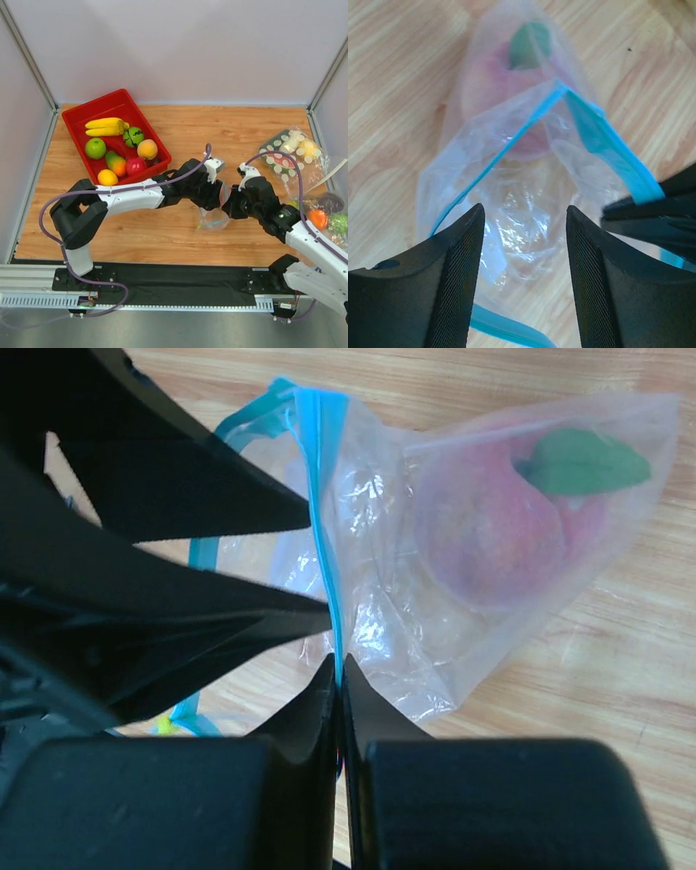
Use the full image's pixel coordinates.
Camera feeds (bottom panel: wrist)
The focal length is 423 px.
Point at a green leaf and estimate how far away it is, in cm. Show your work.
Location: (587, 462)
Endpoints: (582, 429), (582, 496)
Span in pixels = 496 - 429 = 67 px
True span ~ 3.0 cm
Distance = focal length * true span / span in pixels = 423 * 3.0 / 67 = 18.9 cm
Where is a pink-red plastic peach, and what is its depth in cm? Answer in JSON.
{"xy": [495, 528], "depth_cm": 20.7}
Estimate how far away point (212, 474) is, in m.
0.137
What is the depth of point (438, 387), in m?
0.215
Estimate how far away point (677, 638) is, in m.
0.185
